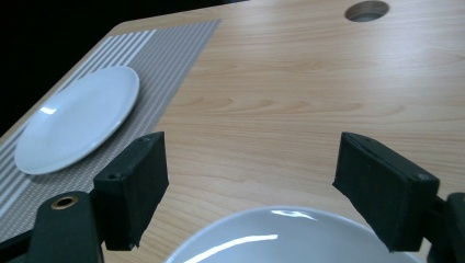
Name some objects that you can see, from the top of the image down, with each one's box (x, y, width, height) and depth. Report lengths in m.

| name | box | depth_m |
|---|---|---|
| gray striped placemat | [0, 20, 220, 222] | 0.401 |
| white plate | [14, 66, 125, 109] | 0.366 |
| white plate | [167, 206, 254, 57] | 0.158 |

